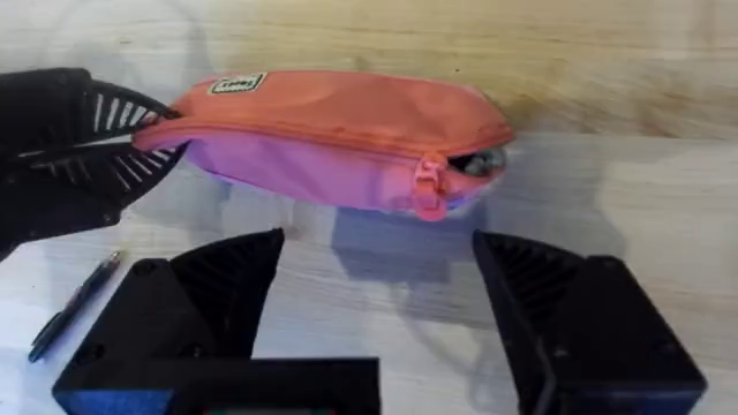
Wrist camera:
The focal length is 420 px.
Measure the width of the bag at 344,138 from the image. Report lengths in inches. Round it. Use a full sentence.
A grasp on the bag at 344,138 requires a jaw opening of about 3 inches.
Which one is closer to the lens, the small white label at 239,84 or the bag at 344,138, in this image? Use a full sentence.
Of the small white label at 239,84 and the bag at 344,138, the shallower in depth is the bag.
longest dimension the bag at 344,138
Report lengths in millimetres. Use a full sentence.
Taking its longest dimension, the bag at 344,138 measures about 198 millimetres.
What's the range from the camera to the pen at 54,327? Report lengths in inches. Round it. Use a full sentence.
The estimated depth of the pen at 54,327 from the camera is 15 inches.
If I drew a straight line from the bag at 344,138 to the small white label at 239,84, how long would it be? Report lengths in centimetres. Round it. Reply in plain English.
Straight-line distance, the bag at 344,138 to the small white label at 239,84: 10 centimetres.
